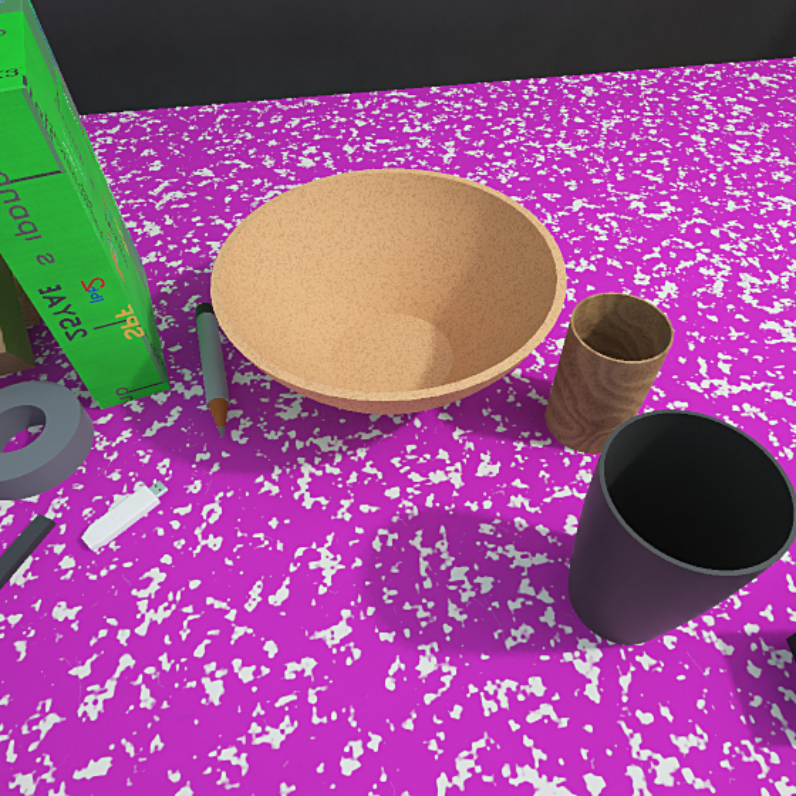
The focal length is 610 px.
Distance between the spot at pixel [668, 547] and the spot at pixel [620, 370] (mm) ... 85
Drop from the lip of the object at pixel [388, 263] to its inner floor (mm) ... 71
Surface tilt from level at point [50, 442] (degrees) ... 0
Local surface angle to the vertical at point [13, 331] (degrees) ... 0
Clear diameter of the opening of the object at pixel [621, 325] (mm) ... 46
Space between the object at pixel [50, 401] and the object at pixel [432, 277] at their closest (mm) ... 104
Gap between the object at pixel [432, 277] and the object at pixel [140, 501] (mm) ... 86
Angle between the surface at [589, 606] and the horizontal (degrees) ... 83
